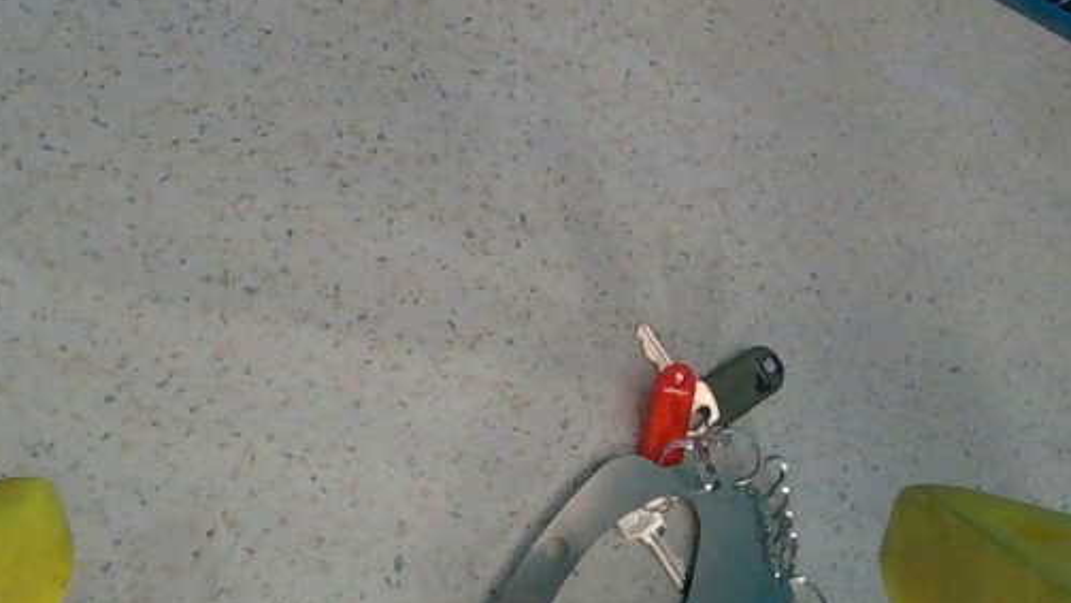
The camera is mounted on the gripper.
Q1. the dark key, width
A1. approx. 2.5 centimetres

